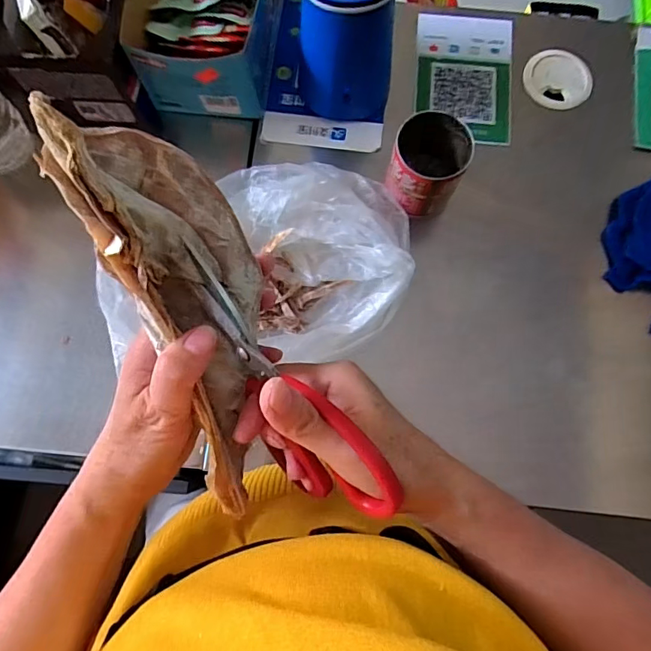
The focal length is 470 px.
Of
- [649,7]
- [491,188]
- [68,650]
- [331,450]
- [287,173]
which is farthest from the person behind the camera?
[649,7]

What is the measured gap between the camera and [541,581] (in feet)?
0.839

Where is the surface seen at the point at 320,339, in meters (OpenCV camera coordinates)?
(-0.004, 0.012, 0.397)

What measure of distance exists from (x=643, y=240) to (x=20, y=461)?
0.631 metres

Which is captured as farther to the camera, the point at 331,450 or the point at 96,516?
the point at 96,516

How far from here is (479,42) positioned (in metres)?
0.497

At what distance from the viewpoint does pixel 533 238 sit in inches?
18.03

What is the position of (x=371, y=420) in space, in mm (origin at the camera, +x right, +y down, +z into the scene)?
(23, 47, 235)

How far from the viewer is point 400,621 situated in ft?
0.704

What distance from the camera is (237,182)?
407 mm

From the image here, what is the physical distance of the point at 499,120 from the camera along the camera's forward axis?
1.570ft

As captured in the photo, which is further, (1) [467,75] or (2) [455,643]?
(1) [467,75]

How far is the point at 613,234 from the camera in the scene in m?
0.445

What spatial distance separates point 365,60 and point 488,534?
15.03 inches

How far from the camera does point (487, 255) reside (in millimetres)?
450

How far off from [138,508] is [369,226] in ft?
0.881

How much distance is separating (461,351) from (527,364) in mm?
60

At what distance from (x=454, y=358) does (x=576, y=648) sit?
0.740 ft

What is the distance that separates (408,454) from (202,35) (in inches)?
16.53

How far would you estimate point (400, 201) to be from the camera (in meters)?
0.437

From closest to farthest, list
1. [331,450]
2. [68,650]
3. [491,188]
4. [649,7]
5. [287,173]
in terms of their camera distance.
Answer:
[331,450] < [68,650] < [287,173] < [491,188] < [649,7]

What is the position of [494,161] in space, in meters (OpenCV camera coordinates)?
(0.169, -0.163, 0.471)

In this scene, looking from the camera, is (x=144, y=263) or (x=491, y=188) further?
(x=491, y=188)
